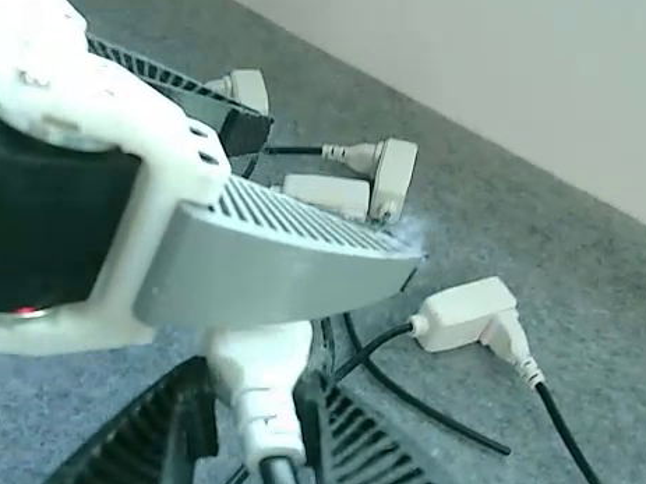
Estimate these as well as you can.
deeper of the surface at (376, 371) and the surface at (138, 322):
The surface at (376, 371)
deeper of the surface at (512, 152) and the surface at (7, 108):
The surface at (512, 152)
deeper of the surface at (311, 187) and the surface at (392, 455):
The surface at (311, 187)
distance camera to the surface at (502, 158):
452 mm
spatial distance the surface at (7, 108) to the surface at (311, 187):
255 mm
direct distance the surface at (502, 158)–the surface at (138, 322):
378 mm
straight-line distance the surface at (392, 455) to the surface at (376, 371):
209 mm
